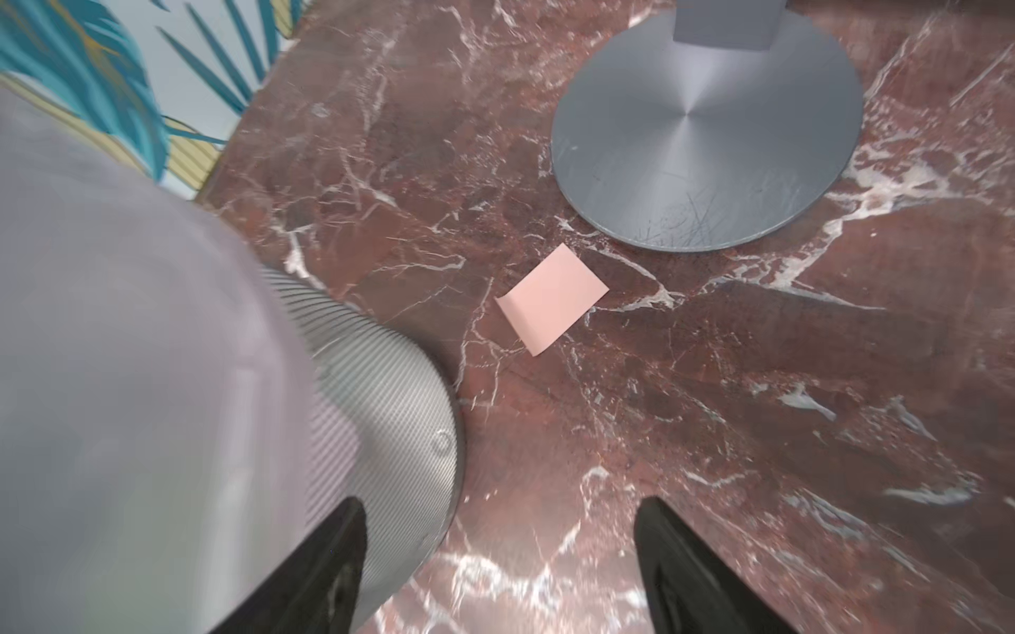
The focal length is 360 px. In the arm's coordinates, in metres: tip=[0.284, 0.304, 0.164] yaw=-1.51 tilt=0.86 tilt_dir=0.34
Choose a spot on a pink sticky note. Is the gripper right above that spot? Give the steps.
Pink sticky note: at (562, 289)
Going straight down, the gripper lands at: (572, 478)
Offset right in the picture ~ 0.000 m
Offset up in the picture ~ 0.122 m
Picture right, in the arm's axes = (cos(yaw), sin(yaw)) = (cos(-1.51), sin(-1.51)) = (0.061, -0.998)
Picture up, in the arm's axes = (-sin(yaw), cos(yaw)) = (0.998, 0.061)
Move = offset right * picture right + offset up * picture up = 0.000 * (0.061, -0.998) + 0.122 * (0.998, 0.061) = (0.122, 0.007) m
Target = tip + move = (0.284, 0.304) + (0.122, 0.007) = (0.406, 0.311) m
Length of the move = sqrt(0.122**2 + 0.007**2) = 0.122 m
Lined up (within 0.02 m)? 0.122 >= 0.02, so no
